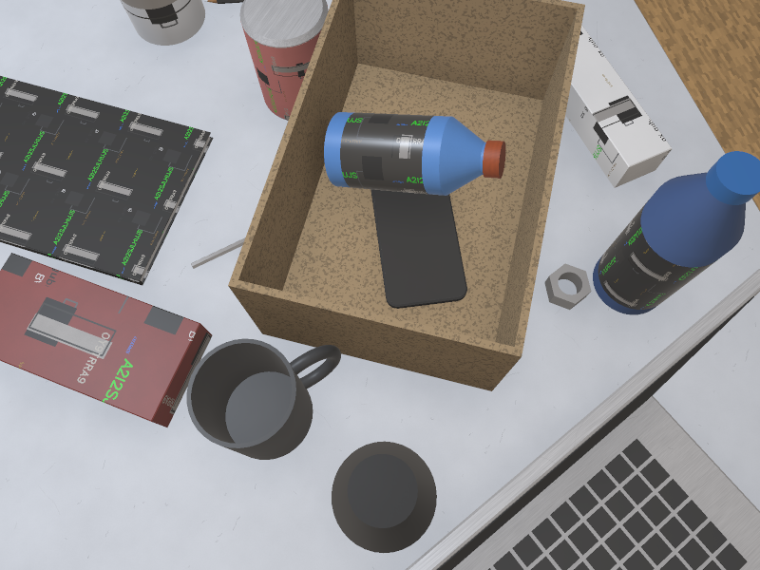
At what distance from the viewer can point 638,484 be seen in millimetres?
465

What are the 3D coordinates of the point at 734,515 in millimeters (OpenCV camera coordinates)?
(266, 173, 457)

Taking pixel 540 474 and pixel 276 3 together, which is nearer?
pixel 540 474

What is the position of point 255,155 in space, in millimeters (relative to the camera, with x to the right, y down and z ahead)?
(-120, -125, 586)

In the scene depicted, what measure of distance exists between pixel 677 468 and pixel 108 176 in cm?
55.0

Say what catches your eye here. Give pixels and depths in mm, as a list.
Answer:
- mug [256, 396]: 501 mm
- bottle [408, 153]: 489 mm

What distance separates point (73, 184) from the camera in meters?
0.57

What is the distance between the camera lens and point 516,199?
1.845 feet

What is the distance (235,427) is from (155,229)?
0.19 meters

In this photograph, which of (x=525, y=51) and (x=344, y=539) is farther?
(x=525, y=51)

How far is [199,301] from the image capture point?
535 mm

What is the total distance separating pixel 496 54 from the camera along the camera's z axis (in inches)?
22.02

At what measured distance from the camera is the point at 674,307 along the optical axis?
0.53m

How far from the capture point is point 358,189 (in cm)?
56.8

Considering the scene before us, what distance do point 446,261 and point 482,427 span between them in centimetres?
14.3

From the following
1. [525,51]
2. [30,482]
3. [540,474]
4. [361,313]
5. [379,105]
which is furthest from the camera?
[379,105]

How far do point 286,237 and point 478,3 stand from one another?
0.25m

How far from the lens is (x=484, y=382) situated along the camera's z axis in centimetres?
48.1
